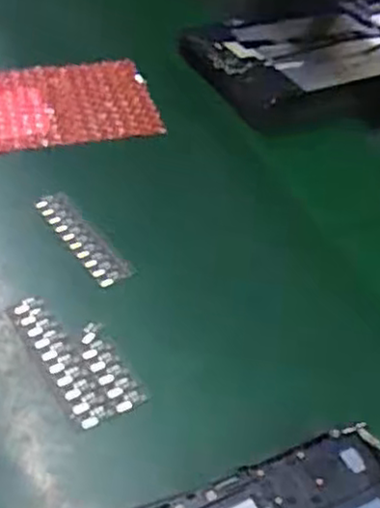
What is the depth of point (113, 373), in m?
0.389
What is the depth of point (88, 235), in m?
0.471
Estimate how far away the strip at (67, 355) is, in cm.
40.1
